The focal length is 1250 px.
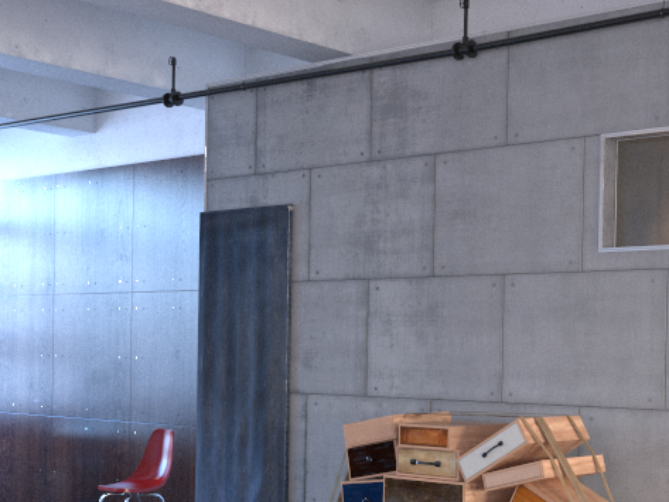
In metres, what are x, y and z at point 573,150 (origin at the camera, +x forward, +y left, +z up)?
(6.50, -1.24, 0.52)

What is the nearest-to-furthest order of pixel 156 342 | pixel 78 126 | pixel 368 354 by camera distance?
pixel 368 354 < pixel 156 342 < pixel 78 126

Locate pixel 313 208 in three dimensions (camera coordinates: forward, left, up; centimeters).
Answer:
(782, 13, 26)

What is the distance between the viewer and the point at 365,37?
8145 millimetres

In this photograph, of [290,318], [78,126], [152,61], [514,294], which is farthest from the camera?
[78,126]

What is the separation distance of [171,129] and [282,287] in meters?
3.05

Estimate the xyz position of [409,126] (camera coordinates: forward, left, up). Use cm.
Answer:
(732, -44, 71)

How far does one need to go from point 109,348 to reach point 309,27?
4.19m

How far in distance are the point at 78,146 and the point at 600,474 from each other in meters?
6.92

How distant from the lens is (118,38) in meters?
9.05

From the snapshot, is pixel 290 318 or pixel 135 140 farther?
pixel 135 140

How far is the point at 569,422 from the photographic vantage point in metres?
5.94

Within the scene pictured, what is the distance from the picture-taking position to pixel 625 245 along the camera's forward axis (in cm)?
635

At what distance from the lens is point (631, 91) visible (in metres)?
6.28

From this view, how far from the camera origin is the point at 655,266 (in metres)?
6.10

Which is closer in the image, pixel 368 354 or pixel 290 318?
pixel 368 354

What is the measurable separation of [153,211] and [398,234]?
3.77 metres

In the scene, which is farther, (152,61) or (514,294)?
(152,61)

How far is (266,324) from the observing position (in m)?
7.98

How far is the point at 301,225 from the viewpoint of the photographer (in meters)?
7.88

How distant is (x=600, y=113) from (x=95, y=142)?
5948mm

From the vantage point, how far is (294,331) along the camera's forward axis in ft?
25.8

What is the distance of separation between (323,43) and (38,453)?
5482 millimetres
